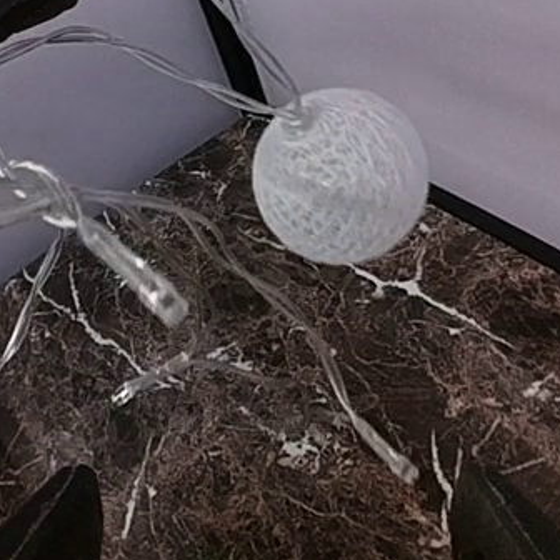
My fingers need to get to the white ball seen at 340,179. Left or right, up or down, forward or back, by how much each? Right by 1.6 cm, up by 3.1 cm, forward by 7.4 cm.
